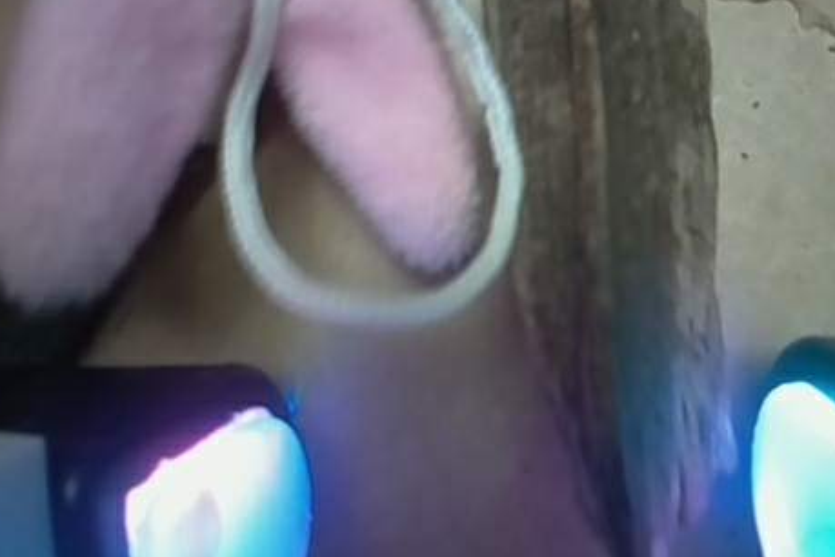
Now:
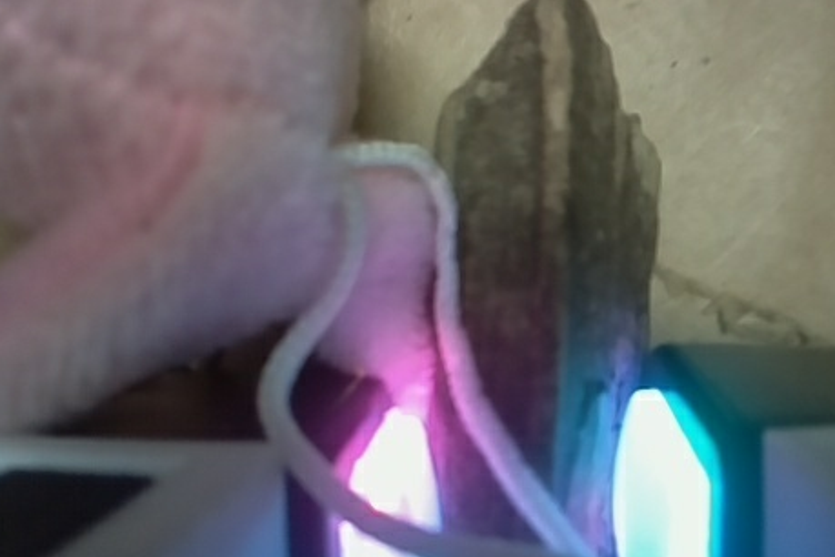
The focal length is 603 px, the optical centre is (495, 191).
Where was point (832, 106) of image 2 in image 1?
out of view
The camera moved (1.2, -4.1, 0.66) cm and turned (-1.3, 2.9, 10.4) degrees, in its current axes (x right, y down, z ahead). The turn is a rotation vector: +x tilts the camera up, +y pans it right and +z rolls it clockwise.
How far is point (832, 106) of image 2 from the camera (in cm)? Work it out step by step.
In image 1: out of view, so can't triangulate
Depth ≈ 7.2 cm
